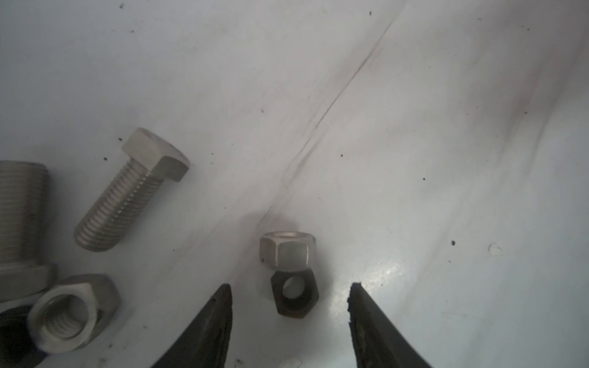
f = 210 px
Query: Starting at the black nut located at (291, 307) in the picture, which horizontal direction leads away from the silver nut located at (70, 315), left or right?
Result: right
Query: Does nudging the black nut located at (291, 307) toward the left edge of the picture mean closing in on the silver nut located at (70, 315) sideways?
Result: yes
